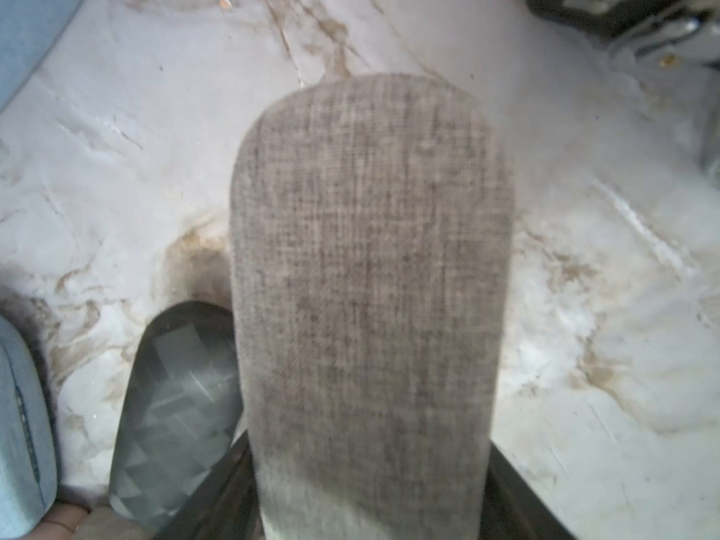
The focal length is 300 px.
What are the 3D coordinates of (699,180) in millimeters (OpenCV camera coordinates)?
(153, -37, 134)

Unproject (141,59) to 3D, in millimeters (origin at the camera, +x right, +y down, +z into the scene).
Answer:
(-104, -94, 146)

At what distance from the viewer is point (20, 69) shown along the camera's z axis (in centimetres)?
15.0

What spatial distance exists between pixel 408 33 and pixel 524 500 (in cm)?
15.7

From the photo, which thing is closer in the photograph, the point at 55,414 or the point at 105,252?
the point at 105,252

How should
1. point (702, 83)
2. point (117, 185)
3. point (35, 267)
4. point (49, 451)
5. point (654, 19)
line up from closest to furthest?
point (654, 19), point (702, 83), point (117, 185), point (35, 267), point (49, 451)

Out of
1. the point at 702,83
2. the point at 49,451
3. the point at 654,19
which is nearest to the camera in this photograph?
the point at 654,19

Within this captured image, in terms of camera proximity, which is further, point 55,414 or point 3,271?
point 55,414

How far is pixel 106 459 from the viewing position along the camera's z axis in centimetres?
22.6

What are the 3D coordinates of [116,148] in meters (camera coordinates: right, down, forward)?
(-0.127, -0.059, 0.159)

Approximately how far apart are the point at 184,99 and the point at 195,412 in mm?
146

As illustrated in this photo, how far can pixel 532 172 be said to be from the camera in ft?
0.46

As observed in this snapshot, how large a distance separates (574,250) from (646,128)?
0.182ft

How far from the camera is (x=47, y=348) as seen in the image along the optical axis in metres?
0.20

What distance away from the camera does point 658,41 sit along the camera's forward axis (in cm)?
9.8

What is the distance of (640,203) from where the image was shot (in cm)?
14.0

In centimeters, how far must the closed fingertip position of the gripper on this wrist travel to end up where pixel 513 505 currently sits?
4.4

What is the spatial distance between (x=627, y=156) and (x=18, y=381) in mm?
349

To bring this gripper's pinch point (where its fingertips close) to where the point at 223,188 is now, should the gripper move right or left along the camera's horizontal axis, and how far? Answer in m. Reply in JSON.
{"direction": "left", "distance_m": 0.073}

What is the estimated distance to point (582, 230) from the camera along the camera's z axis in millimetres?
146

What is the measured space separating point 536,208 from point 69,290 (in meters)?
0.27

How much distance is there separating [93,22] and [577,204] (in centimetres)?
24.2

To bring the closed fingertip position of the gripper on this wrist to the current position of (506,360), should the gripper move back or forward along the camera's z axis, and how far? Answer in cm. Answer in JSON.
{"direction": "forward", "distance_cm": 7.4}

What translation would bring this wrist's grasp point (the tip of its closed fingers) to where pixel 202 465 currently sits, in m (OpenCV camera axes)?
(-0.090, 0.052, 0.076)

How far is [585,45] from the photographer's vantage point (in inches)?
4.92

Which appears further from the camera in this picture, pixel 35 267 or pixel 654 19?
pixel 35 267

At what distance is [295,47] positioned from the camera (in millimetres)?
137
